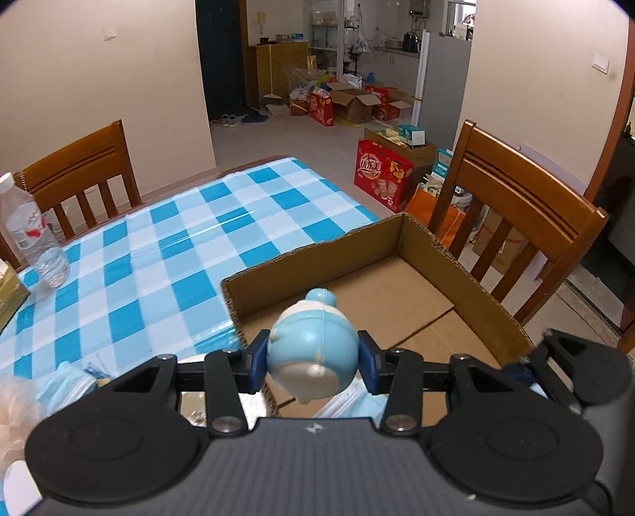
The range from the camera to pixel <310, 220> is 0.495 m.
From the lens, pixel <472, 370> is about 0.086 m away.
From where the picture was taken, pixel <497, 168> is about 0.541 m away.
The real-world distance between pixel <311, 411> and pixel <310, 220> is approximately 0.317 m.
